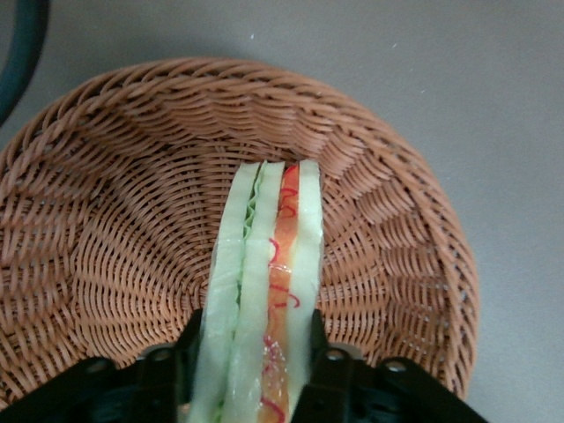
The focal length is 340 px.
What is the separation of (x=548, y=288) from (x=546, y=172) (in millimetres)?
81

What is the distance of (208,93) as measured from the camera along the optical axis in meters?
0.18

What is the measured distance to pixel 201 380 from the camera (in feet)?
0.42

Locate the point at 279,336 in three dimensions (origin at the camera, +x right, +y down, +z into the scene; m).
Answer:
(-0.002, 0.049, 0.139)

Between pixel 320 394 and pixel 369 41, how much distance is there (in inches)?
7.95

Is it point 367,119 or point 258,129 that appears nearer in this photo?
point 367,119

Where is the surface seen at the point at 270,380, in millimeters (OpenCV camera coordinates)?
(-5, 63, 130)

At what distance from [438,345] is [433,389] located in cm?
11.0

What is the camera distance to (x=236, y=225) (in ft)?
0.55

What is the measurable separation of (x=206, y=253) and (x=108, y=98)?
0.11m

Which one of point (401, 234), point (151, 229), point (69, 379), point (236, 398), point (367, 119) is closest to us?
point (69, 379)

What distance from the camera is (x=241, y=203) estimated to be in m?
0.17

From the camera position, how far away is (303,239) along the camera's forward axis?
0.532 ft

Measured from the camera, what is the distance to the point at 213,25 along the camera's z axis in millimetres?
212

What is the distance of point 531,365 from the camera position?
24.8cm

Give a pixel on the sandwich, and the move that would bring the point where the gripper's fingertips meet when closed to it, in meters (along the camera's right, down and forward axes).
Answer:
[265,291], offset (0.004, -0.020, -0.016)

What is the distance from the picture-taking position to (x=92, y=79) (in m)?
0.17
